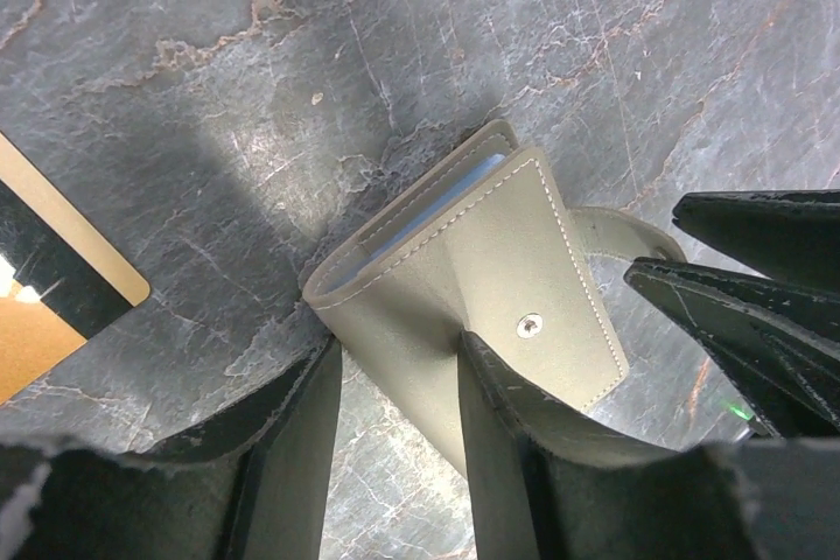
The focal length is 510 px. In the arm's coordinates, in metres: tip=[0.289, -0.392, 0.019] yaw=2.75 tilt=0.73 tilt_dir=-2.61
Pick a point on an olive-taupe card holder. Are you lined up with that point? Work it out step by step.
Olive-taupe card holder: at (464, 259)
Going straight down, the gripper lands at: (395, 344)
Gap right in the image ≈ 0.015 m
Gap up in the image ≈ 0.028 m
Image right, in the arm's axes = (cos(yaw), sin(yaw)) = (cos(2.75), sin(2.75)) = (-0.924, 0.382)
Image up, in the arm's axes = (-sin(yaw), cos(yaw)) = (-0.382, -0.924)
Move = gap right × image right + gap up × image up = 0.015 × (-0.924, 0.382) + 0.028 × (-0.382, -0.924) = (-0.025, -0.020) m
New position = tip + move = (0.289, -0.392) + (-0.025, -0.020) = (0.264, -0.412) m
Distance to move = √((-0.025)² + (-0.020)²) = 0.032 m
Lined up (within 0.02 m)? 0.032 ≥ 0.02, so no
